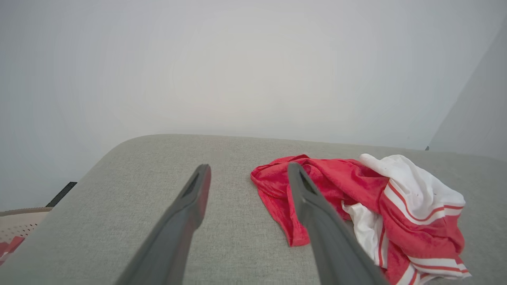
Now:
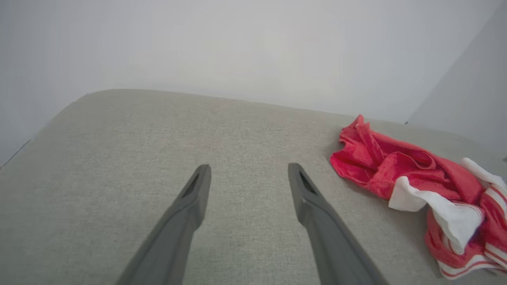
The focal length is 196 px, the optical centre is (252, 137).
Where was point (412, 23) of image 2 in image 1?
[415, 54]
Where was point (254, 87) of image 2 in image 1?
[271, 124]
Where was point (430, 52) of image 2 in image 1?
[440, 78]
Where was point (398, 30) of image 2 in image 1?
[402, 62]
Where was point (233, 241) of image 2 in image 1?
[258, 272]
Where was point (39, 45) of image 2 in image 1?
[88, 101]
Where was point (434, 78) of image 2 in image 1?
[450, 101]
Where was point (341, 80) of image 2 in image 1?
[354, 112]
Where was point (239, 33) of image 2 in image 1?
[254, 80]
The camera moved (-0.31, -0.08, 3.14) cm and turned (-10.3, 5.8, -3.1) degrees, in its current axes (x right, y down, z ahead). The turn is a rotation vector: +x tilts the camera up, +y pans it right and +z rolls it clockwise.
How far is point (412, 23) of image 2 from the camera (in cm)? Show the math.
Same point in image 1: (415, 54)
Lens distortion: too large to triangulate
Depth ~ 50.0 cm
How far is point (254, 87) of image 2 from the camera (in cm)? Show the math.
Same point in image 1: (271, 124)
Lens distortion: small
With the camera's turn undone = (271, 124) rotated by (10.3, -5.8, 3.1) degrees = (253, 88)
Disparity in x = 253 - 254 = -1 px, too small to triangulate
Depth ~ 57.4 cm
